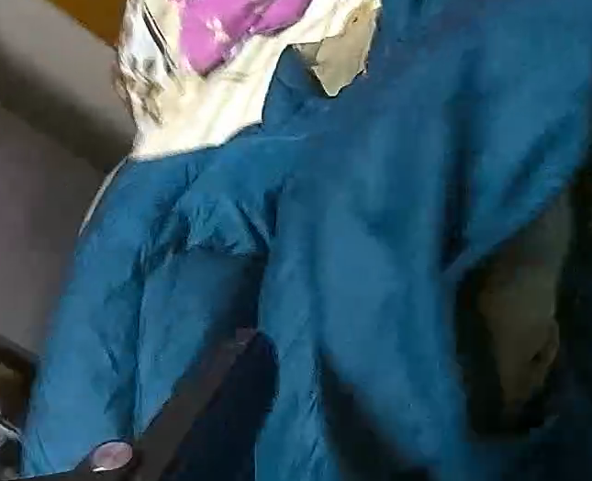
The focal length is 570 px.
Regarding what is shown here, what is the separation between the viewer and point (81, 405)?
0.700ft

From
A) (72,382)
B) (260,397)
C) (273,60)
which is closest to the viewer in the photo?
(260,397)

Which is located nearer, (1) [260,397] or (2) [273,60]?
(1) [260,397]

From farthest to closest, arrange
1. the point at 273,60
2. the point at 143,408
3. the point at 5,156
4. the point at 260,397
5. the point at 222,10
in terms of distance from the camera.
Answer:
the point at 5,156
the point at 222,10
the point at 273,60
the point at 143,408
the point at 260,397

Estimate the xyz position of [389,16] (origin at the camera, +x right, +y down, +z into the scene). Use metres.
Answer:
(0.039, -0.101, 0.240)

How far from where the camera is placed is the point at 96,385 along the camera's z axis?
0.694 ft

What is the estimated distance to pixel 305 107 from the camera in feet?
1.013

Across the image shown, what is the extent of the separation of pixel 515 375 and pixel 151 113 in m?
0.977

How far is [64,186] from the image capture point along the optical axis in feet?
4.857

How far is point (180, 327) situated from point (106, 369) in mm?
39

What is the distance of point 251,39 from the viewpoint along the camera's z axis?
1.956 ft

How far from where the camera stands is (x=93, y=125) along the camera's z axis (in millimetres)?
1824

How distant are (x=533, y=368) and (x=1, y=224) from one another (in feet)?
4.820

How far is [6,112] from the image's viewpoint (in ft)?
4.628

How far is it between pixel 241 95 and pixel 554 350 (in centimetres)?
49.1

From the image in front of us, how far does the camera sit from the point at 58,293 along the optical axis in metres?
1.381

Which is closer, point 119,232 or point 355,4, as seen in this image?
point 119,232

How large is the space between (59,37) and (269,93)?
1.435 metres

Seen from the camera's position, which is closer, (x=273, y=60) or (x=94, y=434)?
(x=94, y=434)

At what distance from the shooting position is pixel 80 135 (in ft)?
5.991

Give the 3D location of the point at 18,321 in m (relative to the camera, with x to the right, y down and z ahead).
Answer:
(-0.705, 0.208, 1.285)

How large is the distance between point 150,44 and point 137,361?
872 mm

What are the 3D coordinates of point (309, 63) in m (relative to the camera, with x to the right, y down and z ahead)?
(0.006, -0.113, 0.357)
